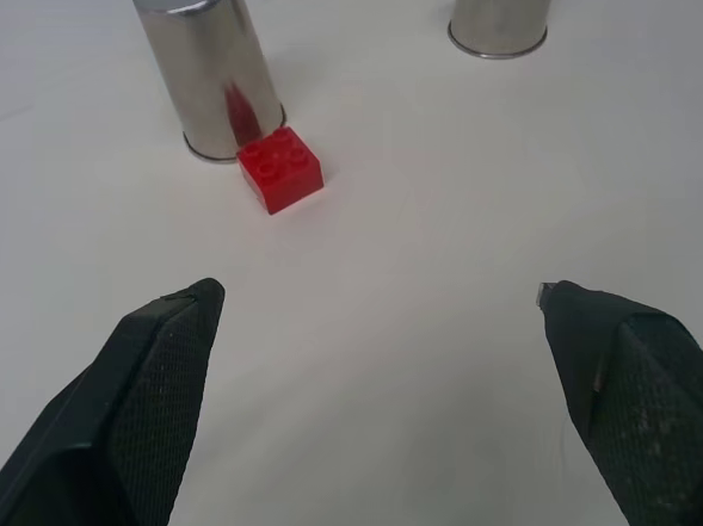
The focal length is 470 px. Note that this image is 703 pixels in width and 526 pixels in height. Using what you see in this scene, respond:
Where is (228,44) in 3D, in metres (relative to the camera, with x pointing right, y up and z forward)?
(-0.057, 0.102, 0.214)

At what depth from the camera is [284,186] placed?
227 millimetres

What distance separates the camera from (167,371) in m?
0.071

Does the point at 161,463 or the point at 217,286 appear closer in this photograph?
the point at 161,463

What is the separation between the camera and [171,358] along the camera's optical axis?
2.88 inches

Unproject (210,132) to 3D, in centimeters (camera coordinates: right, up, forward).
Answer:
(-7.4, 6.9, 24.4)

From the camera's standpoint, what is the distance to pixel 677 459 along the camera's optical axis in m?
0.062

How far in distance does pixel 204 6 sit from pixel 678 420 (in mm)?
218

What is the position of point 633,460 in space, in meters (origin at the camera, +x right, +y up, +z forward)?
(0.042, -0.030, 0.071)

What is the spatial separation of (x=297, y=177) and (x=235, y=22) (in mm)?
76

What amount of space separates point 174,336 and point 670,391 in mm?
72

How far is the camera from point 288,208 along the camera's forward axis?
235 millimetres

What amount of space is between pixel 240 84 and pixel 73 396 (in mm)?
201

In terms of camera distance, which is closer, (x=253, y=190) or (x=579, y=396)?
(x=579, y=396)

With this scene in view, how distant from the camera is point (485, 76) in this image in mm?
271

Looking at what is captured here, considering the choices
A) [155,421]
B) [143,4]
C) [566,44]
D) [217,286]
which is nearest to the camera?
[155,421]

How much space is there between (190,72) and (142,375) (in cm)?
19.3

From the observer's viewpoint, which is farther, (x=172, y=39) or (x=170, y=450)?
(x=172, y=39)

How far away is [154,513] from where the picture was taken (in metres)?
0.067

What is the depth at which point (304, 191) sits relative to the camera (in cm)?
23.5

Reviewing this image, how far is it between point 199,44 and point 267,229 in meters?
0.089

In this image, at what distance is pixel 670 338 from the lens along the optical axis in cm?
6.9

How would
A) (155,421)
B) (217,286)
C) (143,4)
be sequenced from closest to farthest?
1. (155,421)
2. (217,286)
3. (143,4)
